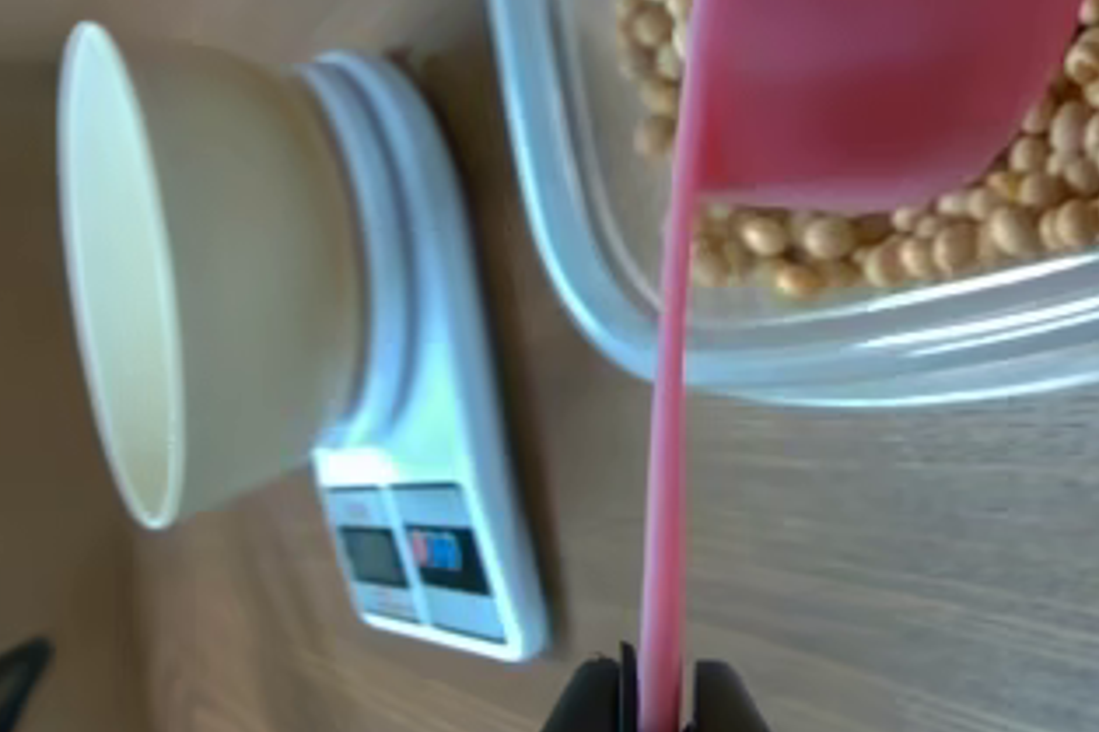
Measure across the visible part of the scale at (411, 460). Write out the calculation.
Actual size ≈ 21.2 cm
Edge pixels: (331, 54), (451, 644)
Size in the image = √((451 - 331)² + (644 - 54)²) = 602 px
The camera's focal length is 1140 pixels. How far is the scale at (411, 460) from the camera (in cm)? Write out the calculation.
Distance from the camera = focal length · actual size / size in the image = 1140 · 21.2 / 602 = 40.1 cm
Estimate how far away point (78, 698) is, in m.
1.057
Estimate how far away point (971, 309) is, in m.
0.133
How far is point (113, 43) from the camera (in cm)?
33.4
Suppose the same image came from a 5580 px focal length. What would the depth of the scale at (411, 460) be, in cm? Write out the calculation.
Distance from the camera = focal length · actual size / size in the image = 5580 · 21.2 / 602 = 196.5 cm
